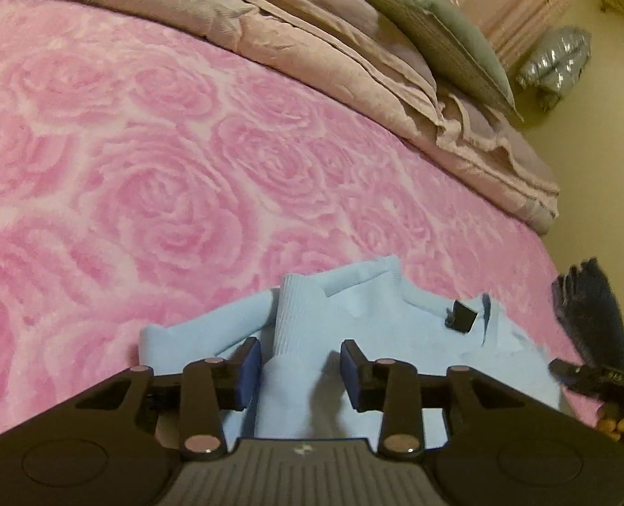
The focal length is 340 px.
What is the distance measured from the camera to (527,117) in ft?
5.846

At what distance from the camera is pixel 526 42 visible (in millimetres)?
1427

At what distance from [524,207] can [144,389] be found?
1.026 metres

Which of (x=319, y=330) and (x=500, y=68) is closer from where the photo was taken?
(x=319, y=330)

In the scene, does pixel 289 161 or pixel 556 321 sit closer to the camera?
pixel 289 161

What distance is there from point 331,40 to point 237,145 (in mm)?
305

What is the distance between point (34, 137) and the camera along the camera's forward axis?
0.153 metres

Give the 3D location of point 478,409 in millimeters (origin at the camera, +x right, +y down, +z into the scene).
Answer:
(39, 36, 67)

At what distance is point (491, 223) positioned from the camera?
2.204ft

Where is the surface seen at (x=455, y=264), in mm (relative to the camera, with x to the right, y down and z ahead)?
(176, 13, 395)

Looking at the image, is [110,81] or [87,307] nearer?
[87,307]

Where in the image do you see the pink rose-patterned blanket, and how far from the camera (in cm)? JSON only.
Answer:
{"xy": [126, 178], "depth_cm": 18.2}

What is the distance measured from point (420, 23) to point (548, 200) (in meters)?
0.777

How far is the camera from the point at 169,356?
0.124 meters

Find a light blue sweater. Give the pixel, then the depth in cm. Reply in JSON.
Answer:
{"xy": [381, 318], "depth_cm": 22.4}

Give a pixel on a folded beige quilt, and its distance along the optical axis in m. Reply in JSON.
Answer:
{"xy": [309, 41], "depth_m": 0.434}

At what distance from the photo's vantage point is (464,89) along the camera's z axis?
0.632 meters

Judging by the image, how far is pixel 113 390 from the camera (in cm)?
7.6

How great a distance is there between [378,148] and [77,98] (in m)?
0.401

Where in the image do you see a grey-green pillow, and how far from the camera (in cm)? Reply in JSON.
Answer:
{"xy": [436, 36], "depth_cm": 49.8}

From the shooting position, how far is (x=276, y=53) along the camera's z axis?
427mm
